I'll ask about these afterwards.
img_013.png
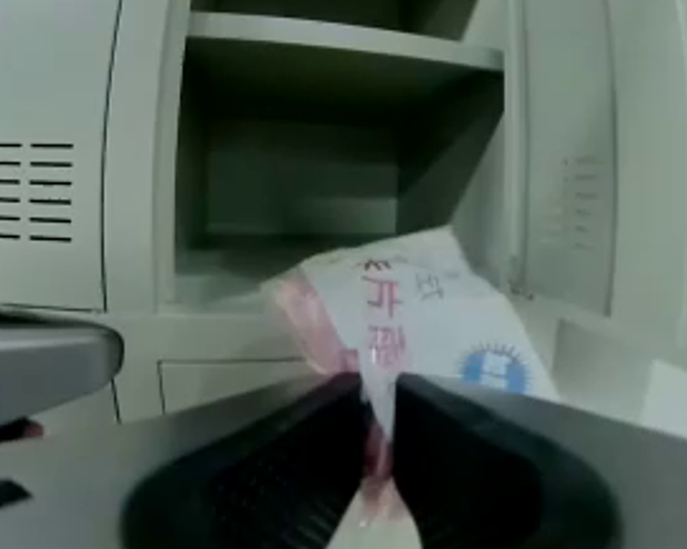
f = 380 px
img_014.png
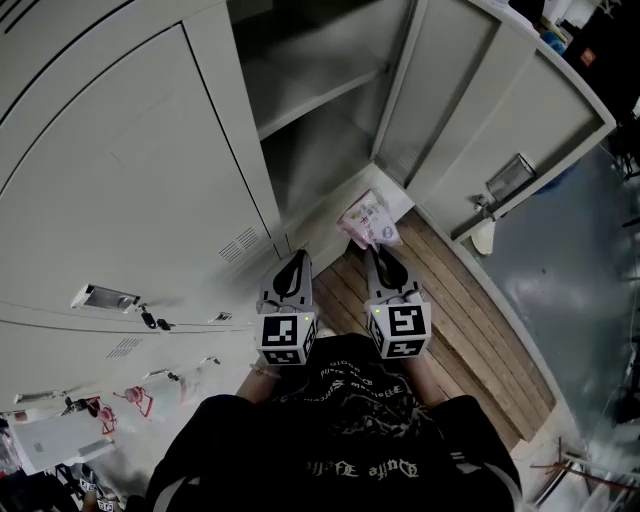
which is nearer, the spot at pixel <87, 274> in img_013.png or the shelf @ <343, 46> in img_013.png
The spot at pixel <87, 274> in img_013.png, it seems.

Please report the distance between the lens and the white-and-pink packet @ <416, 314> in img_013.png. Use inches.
Close to 5.4 inches.

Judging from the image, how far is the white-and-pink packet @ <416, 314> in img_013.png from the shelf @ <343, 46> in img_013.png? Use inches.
About 9.0 inches, straight-line.

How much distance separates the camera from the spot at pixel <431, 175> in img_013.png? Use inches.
Somewhere near 19.9 inches.

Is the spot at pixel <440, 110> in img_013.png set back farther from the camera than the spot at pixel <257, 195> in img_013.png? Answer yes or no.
no

